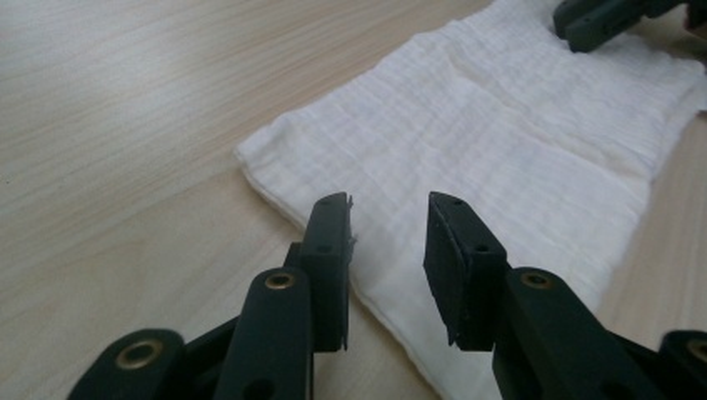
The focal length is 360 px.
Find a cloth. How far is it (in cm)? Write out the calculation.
Position in the image: (502, 120)
Opposite edges: (404, 45), (611, 274)
Size in pixels = √((611 - 404)² + (274 - 45)²) = 309 px
Physical size ≈ 16.2 cm
Distance = focal length × physical size / size in pixels = 360 × 16.2 / 309 = 18.9 cm
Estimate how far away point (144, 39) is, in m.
0.191
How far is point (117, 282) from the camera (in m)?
0.120
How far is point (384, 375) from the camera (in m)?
0.117
